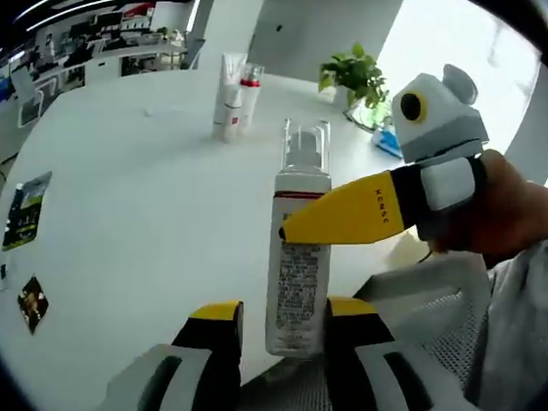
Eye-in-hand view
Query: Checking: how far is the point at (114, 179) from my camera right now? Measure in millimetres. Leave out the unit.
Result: 262
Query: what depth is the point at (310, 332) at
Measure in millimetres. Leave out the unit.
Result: 83
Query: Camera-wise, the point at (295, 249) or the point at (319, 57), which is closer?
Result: point at (295, 249)
